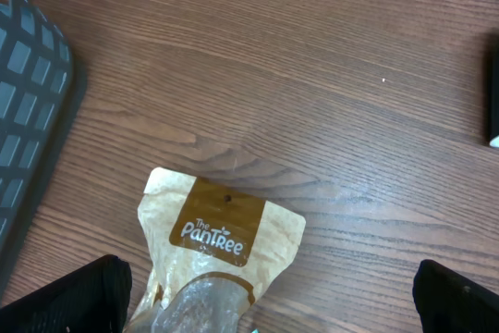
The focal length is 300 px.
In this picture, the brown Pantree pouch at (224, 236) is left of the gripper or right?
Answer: Left
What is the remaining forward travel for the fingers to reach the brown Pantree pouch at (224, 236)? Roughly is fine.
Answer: Around 13 centimeters
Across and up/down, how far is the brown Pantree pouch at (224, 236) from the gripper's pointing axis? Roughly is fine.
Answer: Left by 4 centimeters, then down by 9 centimeters
